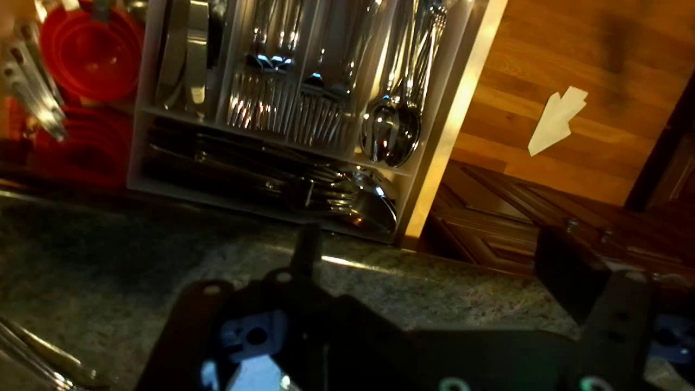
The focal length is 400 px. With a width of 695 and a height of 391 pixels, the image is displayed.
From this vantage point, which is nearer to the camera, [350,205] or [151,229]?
[151,229]

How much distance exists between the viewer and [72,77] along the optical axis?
0.37 meters

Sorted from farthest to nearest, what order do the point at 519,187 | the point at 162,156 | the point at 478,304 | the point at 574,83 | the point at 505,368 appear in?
the point at 574,83 → the point at 519,187 → the point at 162,156 → the point at 478,304 → the point at 505,368

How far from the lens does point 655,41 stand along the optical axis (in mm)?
1259

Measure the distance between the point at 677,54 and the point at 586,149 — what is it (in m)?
0.40

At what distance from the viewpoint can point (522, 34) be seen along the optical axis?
1211mm

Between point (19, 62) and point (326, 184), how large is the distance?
30.8 cm

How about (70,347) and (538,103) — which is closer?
(70,347)

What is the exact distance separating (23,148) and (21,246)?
0.467ft

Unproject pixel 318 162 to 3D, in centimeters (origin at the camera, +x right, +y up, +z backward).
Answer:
(-3.6, 3.8, -43.4)

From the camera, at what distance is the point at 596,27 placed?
1228mm

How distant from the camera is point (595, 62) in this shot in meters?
1.26

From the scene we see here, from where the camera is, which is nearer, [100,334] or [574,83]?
[100,334]

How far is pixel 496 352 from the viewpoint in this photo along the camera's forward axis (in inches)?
3.47

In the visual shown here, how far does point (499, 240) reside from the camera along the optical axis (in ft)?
1.75

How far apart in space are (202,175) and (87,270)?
0.501ft

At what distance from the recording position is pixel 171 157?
419 mm

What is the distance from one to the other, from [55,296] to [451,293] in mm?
326

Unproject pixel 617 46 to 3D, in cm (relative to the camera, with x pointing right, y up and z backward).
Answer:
(83.6, 47.4, -125.2)

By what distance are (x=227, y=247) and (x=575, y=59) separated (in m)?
1.32

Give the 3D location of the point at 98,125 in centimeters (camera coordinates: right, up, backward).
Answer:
(-24.7, 7.0, -38.9)

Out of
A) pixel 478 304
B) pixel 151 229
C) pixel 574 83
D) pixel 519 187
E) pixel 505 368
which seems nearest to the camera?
pixel 505 368

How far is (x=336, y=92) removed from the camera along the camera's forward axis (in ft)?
1.38
